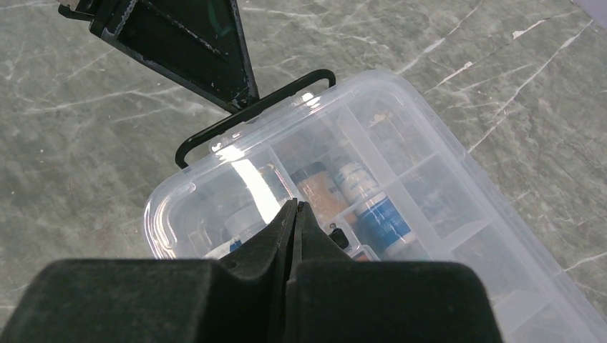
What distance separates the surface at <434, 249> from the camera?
roughly 157 mm
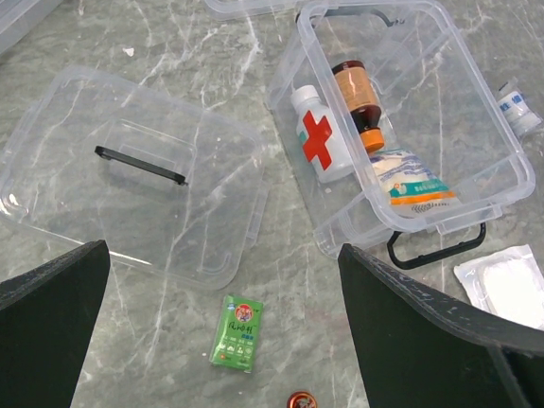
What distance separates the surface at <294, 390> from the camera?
roughly 360 mm
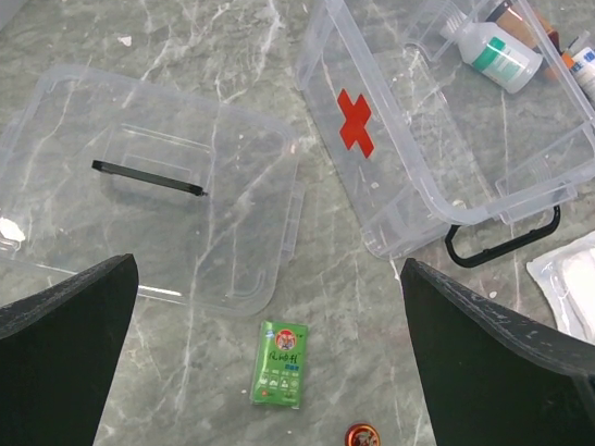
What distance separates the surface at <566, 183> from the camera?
roughly 324 mm
